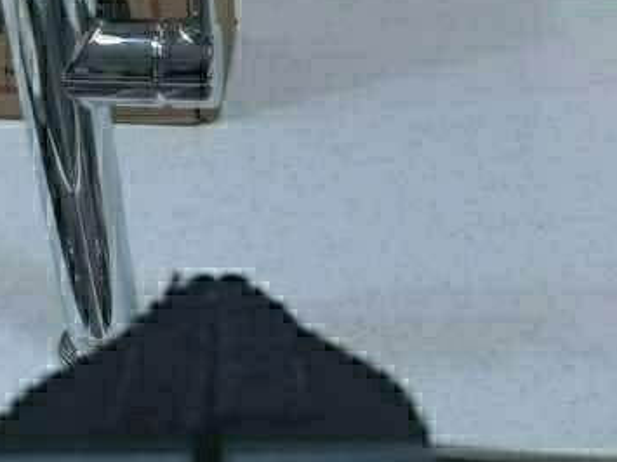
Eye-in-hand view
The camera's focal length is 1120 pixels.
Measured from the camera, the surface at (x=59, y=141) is fifty centimetres away.
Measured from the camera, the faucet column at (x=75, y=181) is fifty-one centimetres away.
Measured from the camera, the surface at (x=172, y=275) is sixty-four centimetres away.
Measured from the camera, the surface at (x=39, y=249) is sixty-six centimetres away.
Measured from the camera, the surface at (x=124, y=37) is forty-eight centimetres away.
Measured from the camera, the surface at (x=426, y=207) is seventy centimetres away.
